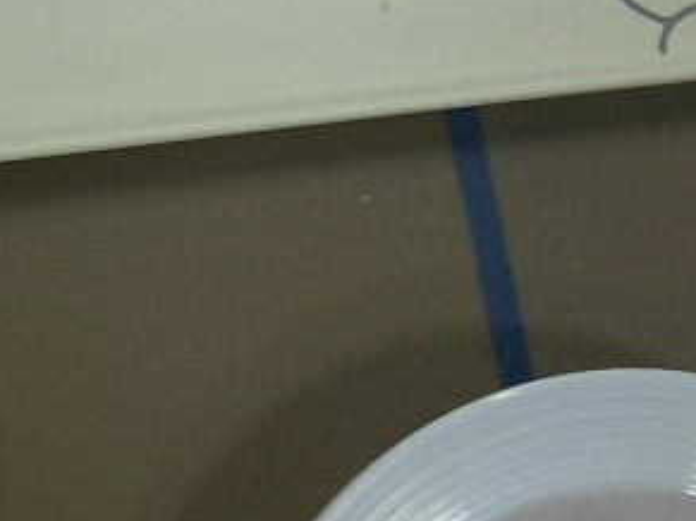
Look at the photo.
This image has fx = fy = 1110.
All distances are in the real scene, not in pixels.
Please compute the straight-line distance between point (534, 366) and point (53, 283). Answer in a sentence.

A straight line from point (534, 366) to point (53, 283) would be 134 millimetres long.

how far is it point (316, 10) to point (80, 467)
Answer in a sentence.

The real-world distance between point (316, 10) and point (80, 467) is approximately 138 millimetres.

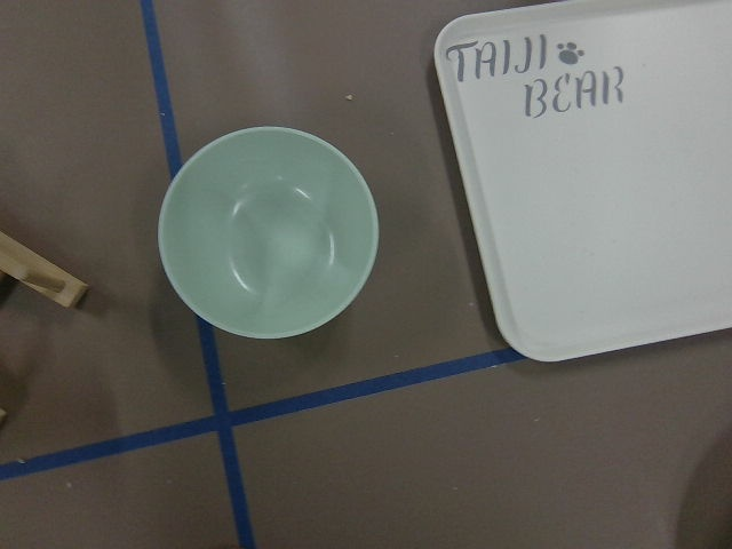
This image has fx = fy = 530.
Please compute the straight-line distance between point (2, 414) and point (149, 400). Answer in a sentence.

A straight line from point (2, 414) to point (149, 400) would be 98 millimetres long.

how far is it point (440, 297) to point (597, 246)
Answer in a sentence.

The real-world distance between point (440, 297) and point (597, 246) is approximately 117 millimetres.

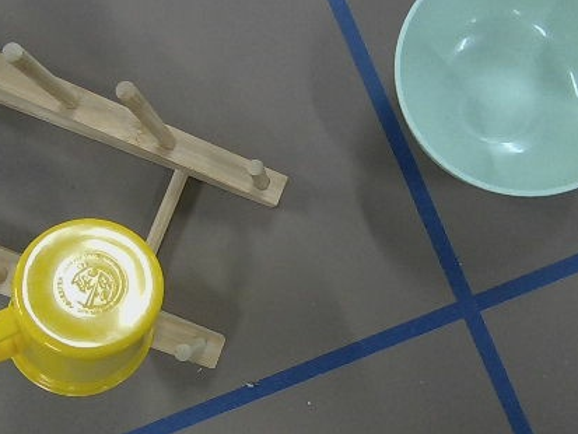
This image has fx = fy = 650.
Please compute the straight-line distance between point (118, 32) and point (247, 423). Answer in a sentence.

A straight line from point (118, 32) to point (247, 423) would be 255 millimetres long.

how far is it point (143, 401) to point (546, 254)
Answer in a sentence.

The real-world distance between point (143, 401) and point (546, 254) is approximately 254 millimetres.

